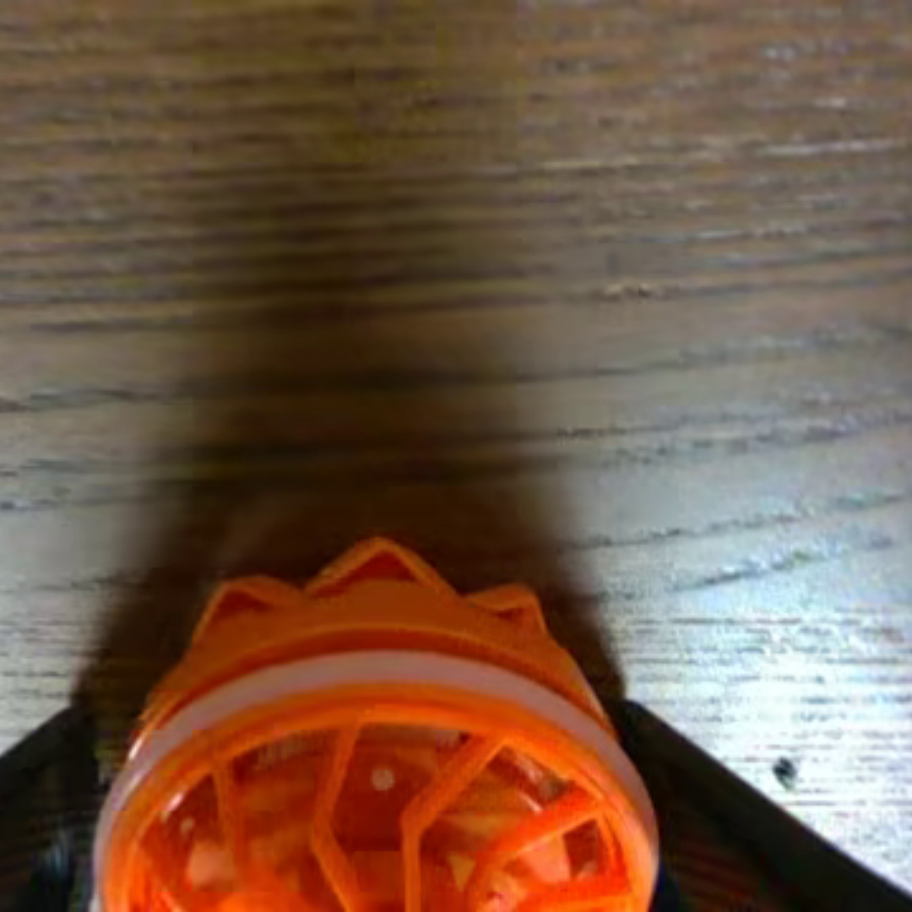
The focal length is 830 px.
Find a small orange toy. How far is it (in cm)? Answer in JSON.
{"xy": [381, 768], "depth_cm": 7.3}
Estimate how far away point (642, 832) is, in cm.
7.3
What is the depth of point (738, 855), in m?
0.062
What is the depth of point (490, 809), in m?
0.073
